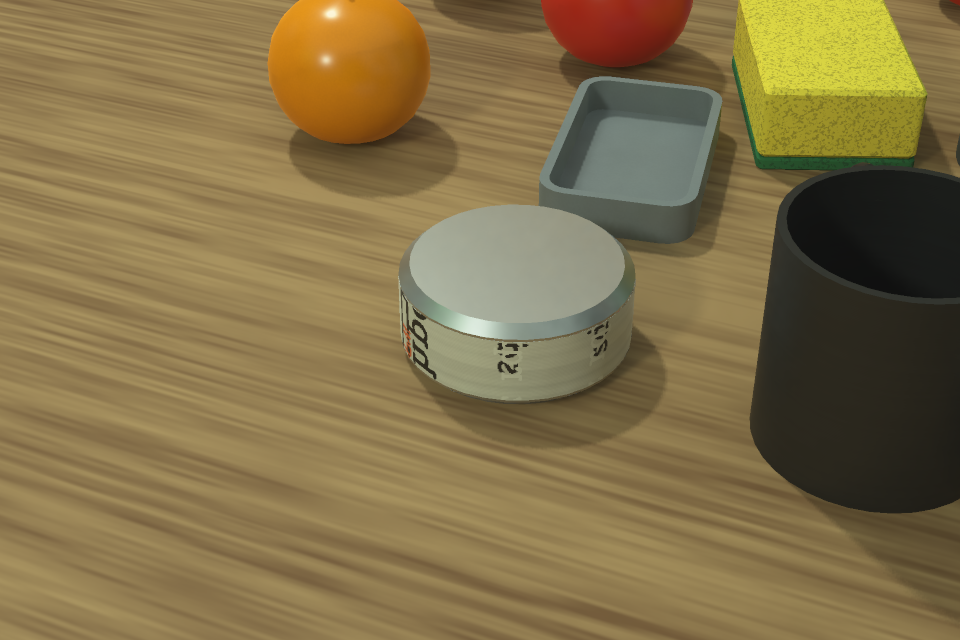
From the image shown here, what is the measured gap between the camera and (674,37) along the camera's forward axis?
0.710 metres

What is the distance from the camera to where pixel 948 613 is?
435 millimetres

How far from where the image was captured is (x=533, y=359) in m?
0.499

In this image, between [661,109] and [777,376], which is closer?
[777,376]

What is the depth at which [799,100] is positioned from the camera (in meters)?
0.627

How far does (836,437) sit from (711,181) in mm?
205

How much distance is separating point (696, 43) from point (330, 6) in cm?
21.3

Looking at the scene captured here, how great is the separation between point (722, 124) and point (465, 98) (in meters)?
0.122

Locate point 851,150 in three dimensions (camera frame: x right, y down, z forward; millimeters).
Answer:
(162, -74, 641)

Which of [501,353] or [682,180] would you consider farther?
[682,180]

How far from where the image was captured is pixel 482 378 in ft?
1.659

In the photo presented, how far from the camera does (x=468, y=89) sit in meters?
0.712

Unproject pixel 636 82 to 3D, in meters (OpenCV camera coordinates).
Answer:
(0.072, -0.109, 0.678)

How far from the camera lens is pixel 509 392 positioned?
507 millimetres

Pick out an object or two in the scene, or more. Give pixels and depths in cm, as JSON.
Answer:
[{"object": "can", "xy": [516, 303], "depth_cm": 50.4}, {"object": "mug", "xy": [861, 349], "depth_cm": 43.8}]

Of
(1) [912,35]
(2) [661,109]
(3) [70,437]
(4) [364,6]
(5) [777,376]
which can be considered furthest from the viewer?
(1) [912,35]

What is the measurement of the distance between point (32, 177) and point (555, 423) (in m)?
0.279

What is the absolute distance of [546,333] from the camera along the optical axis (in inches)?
19.49
